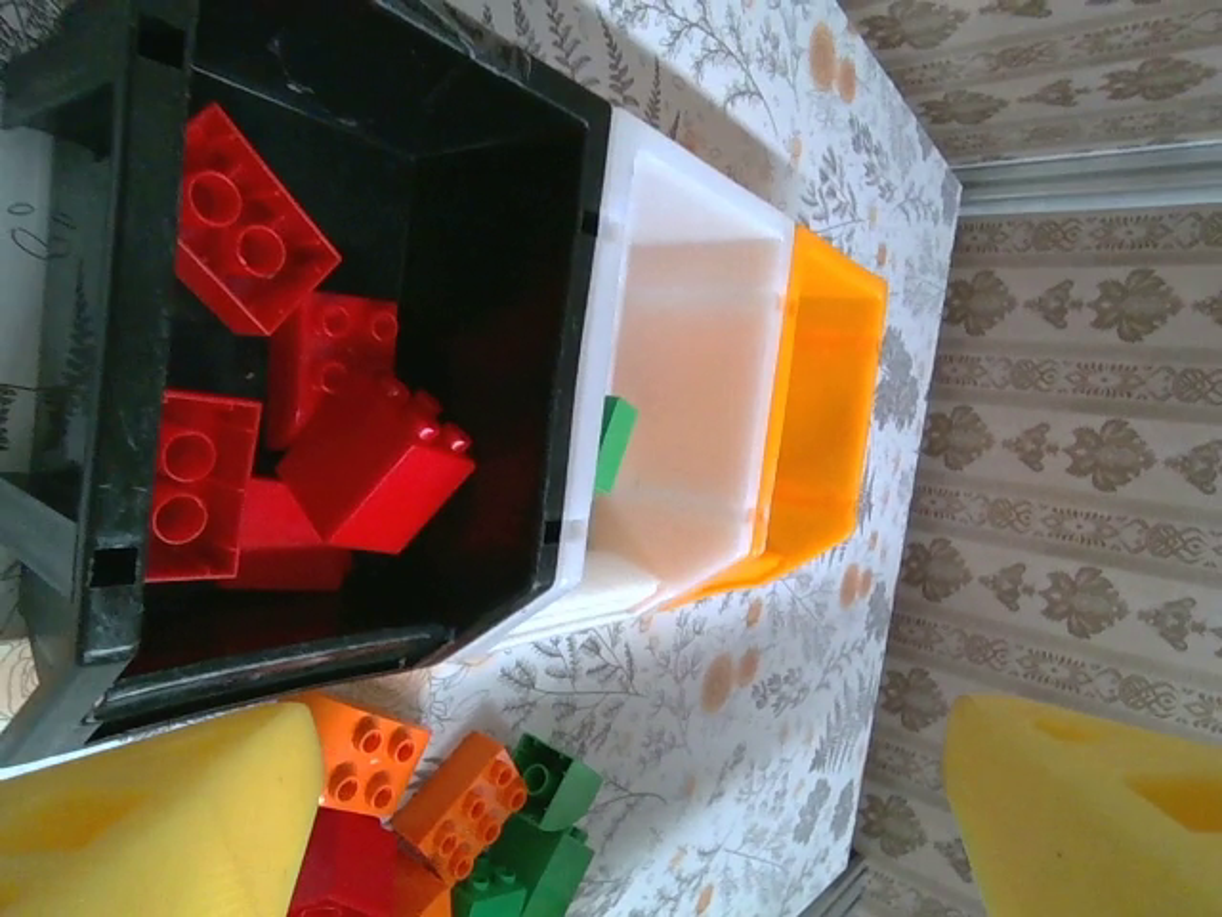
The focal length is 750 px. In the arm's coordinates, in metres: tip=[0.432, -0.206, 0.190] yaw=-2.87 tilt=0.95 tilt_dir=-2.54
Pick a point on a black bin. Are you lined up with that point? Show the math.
Black bin: at (503, 287)
Where the gripper would land if lowered straight down: (154, 538)
Gap right in the image ≈ 0.092 m
Gap up in the image ≈ 0.061 m
Image right, in the arm's axes = (cos(yaw), sin(yaw)) = (cos(-2.87), sin(-2.87)) = (-0.963, -0.268)
Image up, in the arm's axes = (-sin(yaw), cos(yaw)) = (0.268, -0.963)
Move = gap right * image right + gap up * image up = 0.092 * (-0.963, -0.268) + 0.061 * (0.268, -0.963) = (-0.072, -0.083) m
Goal = tip + move = (0.432, -0.206) + (-0.072, -0.083) = (0.360, -0.289) m
Length of the move = sqrt((-0.072)^2 + (-0.083)^2) = 0.110 m
Lined up (within 0.02 m)? 0.110 >= 0.02, so no
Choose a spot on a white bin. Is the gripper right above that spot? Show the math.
White bin: at (697, 251)
Where the gripper would land if lowered straight down: (154, 538)
Gap right in the image ≈ 0.214 m
Gap up in the image ≈ 0.078 m
Image right, in the arm's axes = (cos(yaw), sin(yaw)) = (cos(-2.87), sin(-2.87)) = (-0.963, -0.268)
Image up, in the arm's axes = (-sin(yaw), cos(yaw)) = (0.268, -0.963)
Move = gap right * image right + gap up * image up = 0.214 * (-0.963, -0.268) + 0.078 * (0.268, -0.963) = (-0.185, -0.132) m
Goal = tip + move = (0.432, -0.206) + (-0.185, -0.132) = (0.247, -0.338) m
Length of the move = sqrt((-0.185)^2 + (-0.132)^2) = 0.227 m
Lined up (within 0.02 m)? 0.227 >= 0.02, so no
